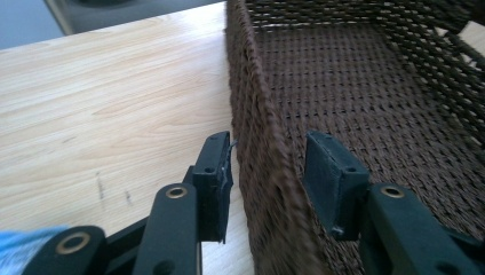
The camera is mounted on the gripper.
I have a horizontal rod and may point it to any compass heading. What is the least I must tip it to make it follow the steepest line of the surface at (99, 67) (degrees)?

0 deg.

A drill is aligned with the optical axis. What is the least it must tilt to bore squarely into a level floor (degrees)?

37 deg.

